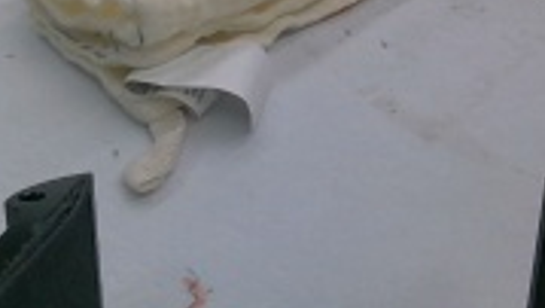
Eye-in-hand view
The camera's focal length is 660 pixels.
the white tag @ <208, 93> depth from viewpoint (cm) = 20.7
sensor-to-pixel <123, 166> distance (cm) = 19.5
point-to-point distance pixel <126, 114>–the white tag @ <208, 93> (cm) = 2.7
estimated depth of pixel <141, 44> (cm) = 19.5
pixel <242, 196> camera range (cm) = 19.1
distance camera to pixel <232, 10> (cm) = 21.6
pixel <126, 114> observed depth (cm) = 20.9
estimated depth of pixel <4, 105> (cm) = 20.9
